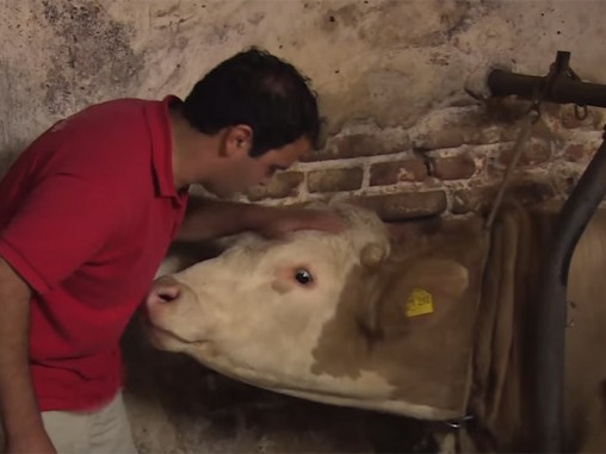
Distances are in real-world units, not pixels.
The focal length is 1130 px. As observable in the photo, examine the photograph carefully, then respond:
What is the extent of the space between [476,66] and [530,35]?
136 millimetres

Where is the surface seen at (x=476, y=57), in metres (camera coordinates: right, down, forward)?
(0.38, -0.37, 2.48)

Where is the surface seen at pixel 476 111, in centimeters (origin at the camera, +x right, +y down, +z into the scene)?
(38, -26, 251)

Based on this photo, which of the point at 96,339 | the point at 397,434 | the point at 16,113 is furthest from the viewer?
the point at 397,434

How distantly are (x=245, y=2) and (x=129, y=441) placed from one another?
0.92 meters

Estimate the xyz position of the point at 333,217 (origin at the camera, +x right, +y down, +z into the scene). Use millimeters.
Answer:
(60, -19, 2231)

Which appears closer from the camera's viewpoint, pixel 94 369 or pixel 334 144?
pixel 94 369

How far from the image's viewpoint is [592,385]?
222 cm

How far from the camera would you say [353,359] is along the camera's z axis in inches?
85.0

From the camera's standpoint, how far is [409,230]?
2.35 m

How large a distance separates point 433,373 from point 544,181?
61cm

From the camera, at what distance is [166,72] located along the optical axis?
7.55 ft

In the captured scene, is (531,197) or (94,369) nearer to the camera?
(94,369)

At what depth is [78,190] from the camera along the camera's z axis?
1.60m

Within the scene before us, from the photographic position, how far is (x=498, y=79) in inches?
96.2

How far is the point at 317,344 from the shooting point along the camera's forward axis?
2134 millimetres

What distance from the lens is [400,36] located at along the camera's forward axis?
2436mm

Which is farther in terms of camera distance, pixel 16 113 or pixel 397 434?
pixel 397 434

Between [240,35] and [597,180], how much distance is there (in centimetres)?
79

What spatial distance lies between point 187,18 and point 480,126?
695mm

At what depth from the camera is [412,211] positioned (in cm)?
252

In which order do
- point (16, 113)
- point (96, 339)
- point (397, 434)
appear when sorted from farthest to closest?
point (397, 434) → point (16, 113) → point (96, 339)

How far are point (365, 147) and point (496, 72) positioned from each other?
1.07 ft
